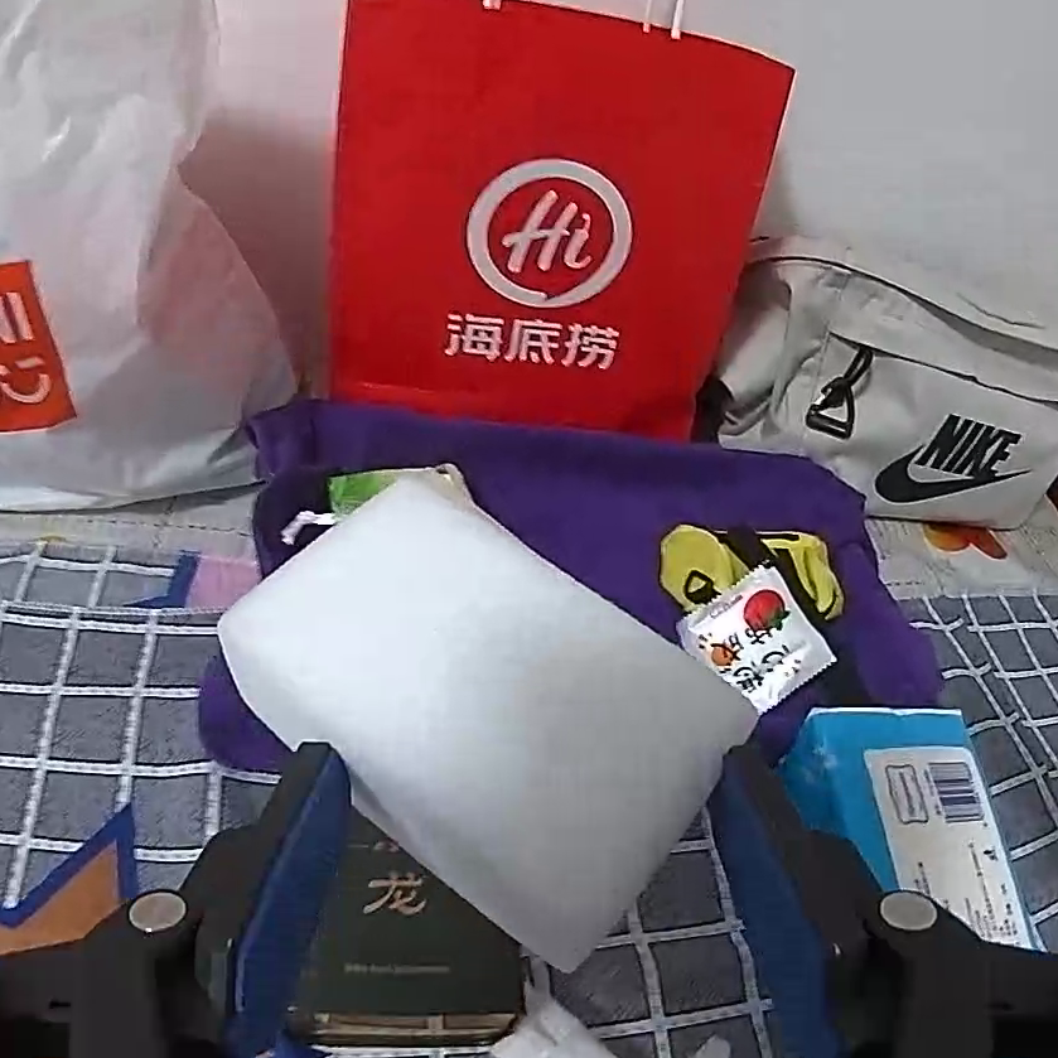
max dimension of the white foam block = 7.5 centimeters
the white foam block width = 5.1 centimeters
